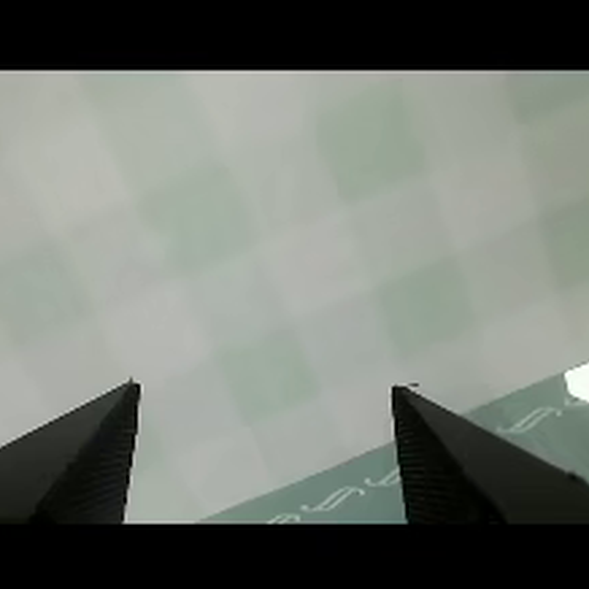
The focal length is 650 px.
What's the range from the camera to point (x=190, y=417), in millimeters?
roughly 308mm
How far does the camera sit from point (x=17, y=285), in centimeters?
roughly 27.8cm
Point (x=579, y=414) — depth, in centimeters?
roughly 33.1cm
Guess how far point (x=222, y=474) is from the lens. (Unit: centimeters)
roughly 31.9cm
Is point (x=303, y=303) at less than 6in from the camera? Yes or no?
no
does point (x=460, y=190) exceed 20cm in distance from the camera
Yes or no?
yes
